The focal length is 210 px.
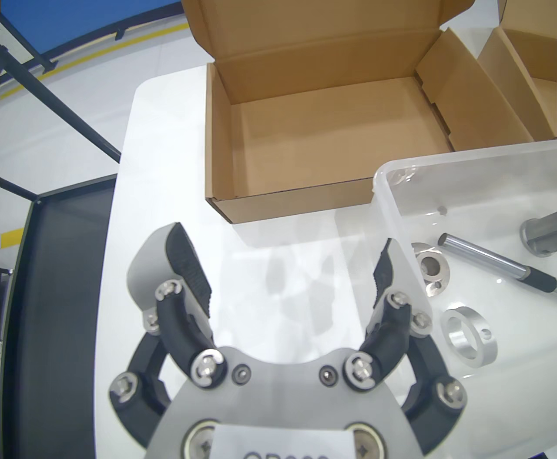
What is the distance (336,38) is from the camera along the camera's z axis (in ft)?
0.839

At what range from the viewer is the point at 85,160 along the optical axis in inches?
48.14

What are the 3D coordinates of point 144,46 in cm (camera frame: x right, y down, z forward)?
(-109.3, -151.7, 159.2)

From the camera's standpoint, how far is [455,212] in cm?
23.4

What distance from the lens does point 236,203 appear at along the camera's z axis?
0.208 meters

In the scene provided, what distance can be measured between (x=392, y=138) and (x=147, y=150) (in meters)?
0.357

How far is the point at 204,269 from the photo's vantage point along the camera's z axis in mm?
243

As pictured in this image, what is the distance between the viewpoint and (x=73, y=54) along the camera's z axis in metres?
1.748

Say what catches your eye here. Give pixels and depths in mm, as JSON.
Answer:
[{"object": "shaft", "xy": [495, 262], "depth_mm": 204}]

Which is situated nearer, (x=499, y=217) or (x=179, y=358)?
(x=179, y=358)

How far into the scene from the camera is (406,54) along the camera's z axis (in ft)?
0.911

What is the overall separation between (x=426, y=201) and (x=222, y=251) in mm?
235

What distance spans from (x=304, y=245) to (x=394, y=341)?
0.174 meters

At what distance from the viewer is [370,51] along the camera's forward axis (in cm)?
27.2

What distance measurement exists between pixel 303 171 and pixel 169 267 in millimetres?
222

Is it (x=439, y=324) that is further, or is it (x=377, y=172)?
(x=439, y=324)

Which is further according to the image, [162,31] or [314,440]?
[162,31]

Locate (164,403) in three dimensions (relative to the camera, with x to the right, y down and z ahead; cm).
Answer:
(-4.0, 6.2, 7.0)
